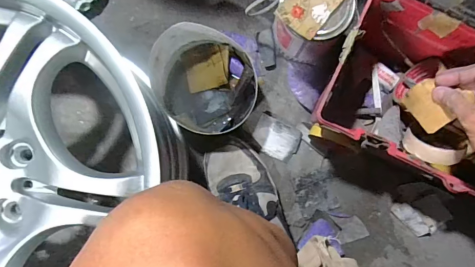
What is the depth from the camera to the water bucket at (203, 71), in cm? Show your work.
Opposite edges: (201, 24), (201, 135)
Real size across the view: about 17.7 cm
Apparent size = 135 - 24 = 111 px
Focal length: about 350 px
Depth = focal length * real size / apparent size = 350 * 17.7 / 111 = 55.8 cm
